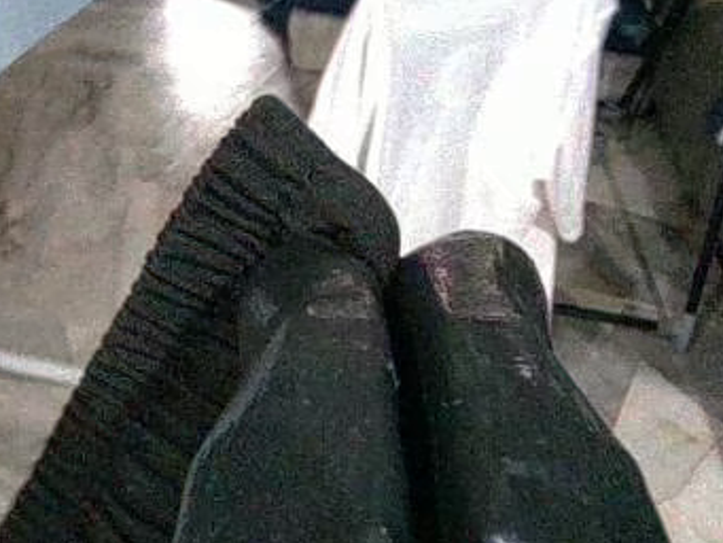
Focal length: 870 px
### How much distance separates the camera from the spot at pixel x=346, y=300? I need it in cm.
8.2cm or so.

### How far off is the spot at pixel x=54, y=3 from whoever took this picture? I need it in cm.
Approximately 49.8cm.

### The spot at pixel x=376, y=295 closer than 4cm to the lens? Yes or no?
No.

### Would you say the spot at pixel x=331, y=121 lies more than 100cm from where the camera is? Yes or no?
No.

